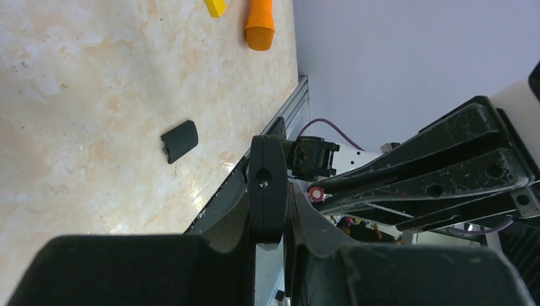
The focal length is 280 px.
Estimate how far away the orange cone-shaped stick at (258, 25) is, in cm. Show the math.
Real size ≈ 4.4 cm
Opposite edges: (246, 25), (273, 25)
Size in the image = 273 - 246 = 27 px
Distance = focal length × real size / size in the image = 280 × 4.4 / 27 = 45.6 cm
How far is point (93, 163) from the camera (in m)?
0.255
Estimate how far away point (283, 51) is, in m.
0.629
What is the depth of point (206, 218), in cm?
43.6
